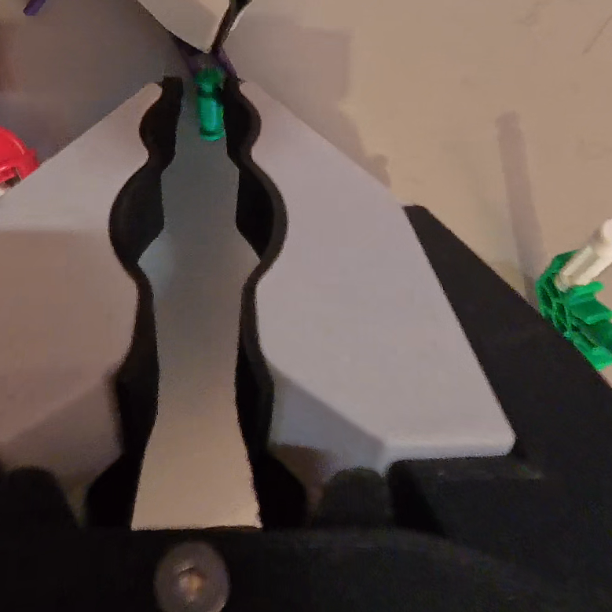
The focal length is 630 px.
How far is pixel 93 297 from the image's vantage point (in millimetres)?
78

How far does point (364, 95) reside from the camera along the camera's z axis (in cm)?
15.7

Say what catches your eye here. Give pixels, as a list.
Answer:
- green rod (208, 110)

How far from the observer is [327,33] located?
148mm

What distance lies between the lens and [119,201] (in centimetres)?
9.0

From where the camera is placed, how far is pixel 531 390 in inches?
3.09

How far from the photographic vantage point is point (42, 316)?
7.5 cm

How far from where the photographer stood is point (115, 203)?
0.09 meters
